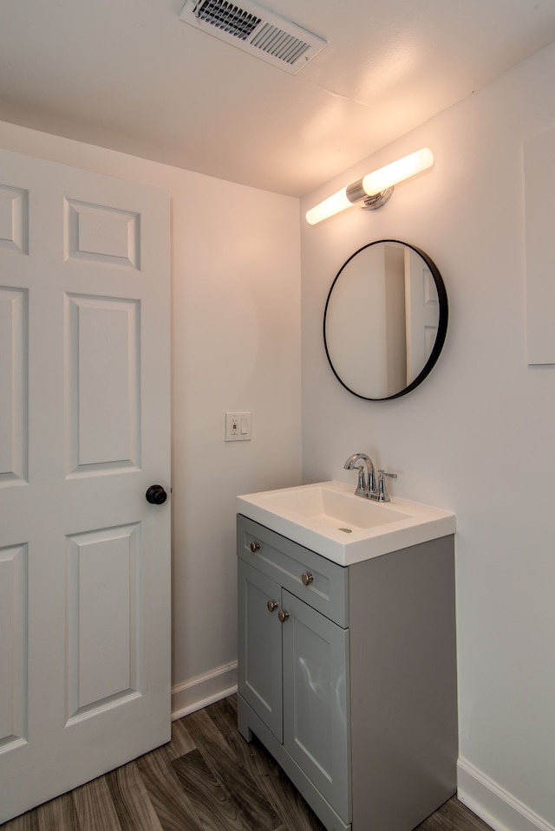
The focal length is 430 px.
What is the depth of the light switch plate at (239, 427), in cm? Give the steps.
Opposite edges: (238, 412), (238, 441)
Physical size ≈ 12.7 cm
Size in pixels = 441 - 412 = 29 px
Distance from the camera = focal length × physical size / size in pixels = 430 × 12.7 / 29 = 188.3 cm
